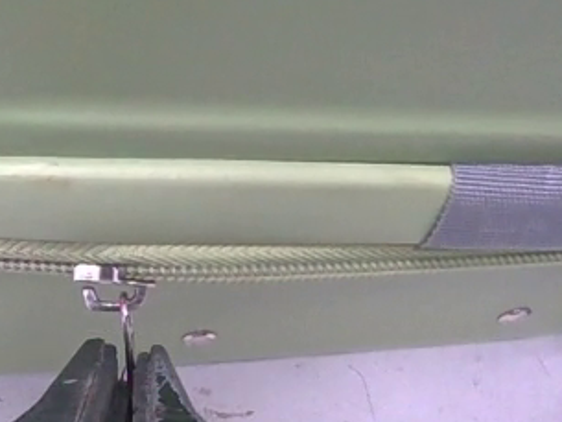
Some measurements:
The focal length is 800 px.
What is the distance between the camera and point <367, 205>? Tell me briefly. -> Point <367, 205> appears at a camera distance of 13.3 cm.
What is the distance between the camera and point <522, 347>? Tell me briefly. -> Point <522, 347> appears at a camera distance of 29.9 cm.
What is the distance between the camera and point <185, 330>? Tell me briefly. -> Point <185, 330> appears at a camera distance of 21.3 cm.
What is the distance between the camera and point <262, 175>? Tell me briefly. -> Point <262, 175> appears at a camera distance of 12.5 cm.
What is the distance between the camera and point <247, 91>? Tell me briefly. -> Point <247, 91> appears at a camera distance of 11.5 cm.
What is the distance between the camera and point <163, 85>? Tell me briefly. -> Point <163, 85> appears at a camera distance of 11.0 cm.
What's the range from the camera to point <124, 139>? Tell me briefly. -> From the viewpoint of this photo, point <124, 139> is 11.6 cm away.
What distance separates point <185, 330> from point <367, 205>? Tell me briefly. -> The straight-line distance between point <185, 330> and point <367, 205> is 9.4 cm.
